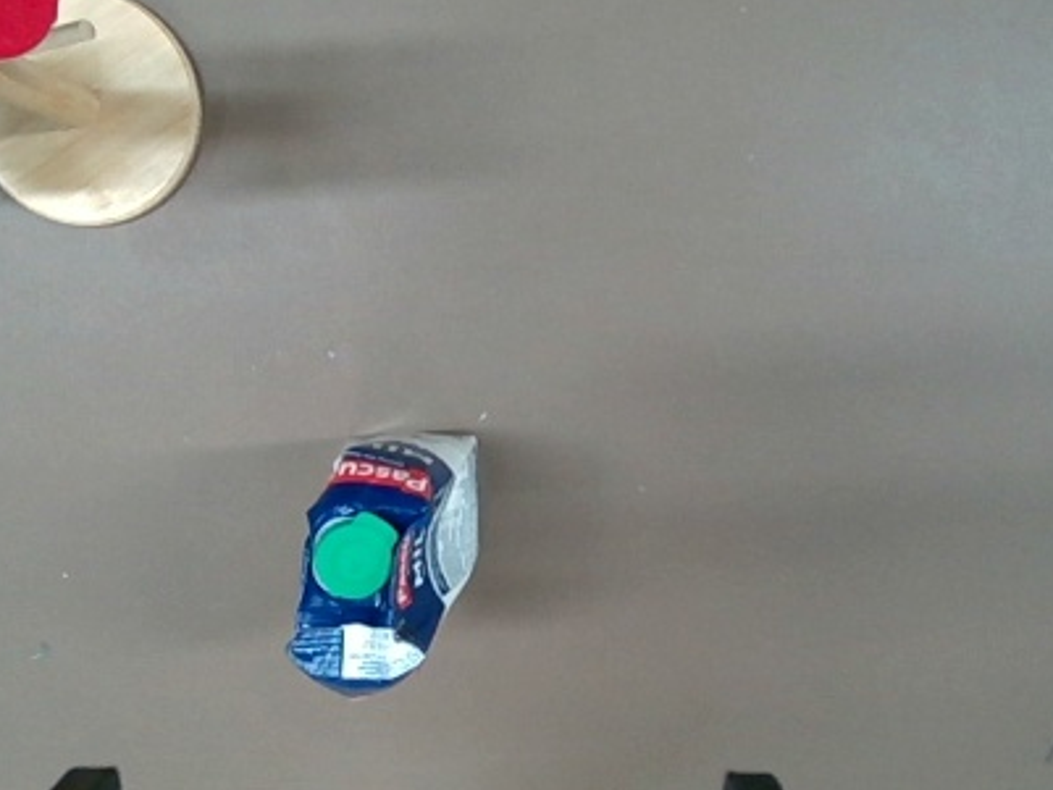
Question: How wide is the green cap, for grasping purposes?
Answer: The green cap: about 3.2 centimeters.

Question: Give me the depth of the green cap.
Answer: About 41.1 centimeters.

